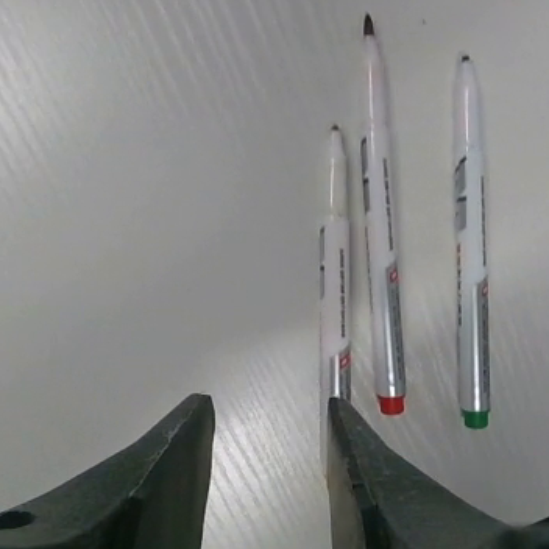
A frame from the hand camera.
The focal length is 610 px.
Operator: I need the approach-axis distance from the fingertips to the green cap at (474, 420).
Robot: 4.0 cm
Operator: How far do I shift left or right to line up with the green cap at (474, 420)?
Robot: Right: 6.5 cm
Operator: Compute the lateral displacement of the red cap at (392, 407) from the center of the fingertips.
Robot: Right: 3.4 cm
Operator: If the gripper moves 2 cm in the direction it points, is it still short of the red cap at (392, 407), or not?
Robot: Yes
